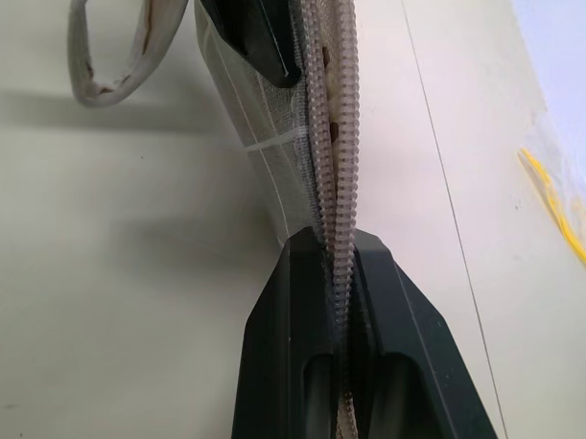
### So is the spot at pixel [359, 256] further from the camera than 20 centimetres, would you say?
Nope

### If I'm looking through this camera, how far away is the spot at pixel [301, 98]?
7.6 centimetres

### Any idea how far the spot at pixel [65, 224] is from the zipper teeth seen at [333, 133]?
9.6 centimetres

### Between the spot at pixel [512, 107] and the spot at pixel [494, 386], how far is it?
37.3 centimetres

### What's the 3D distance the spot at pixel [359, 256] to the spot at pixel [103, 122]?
11.3 centimetres

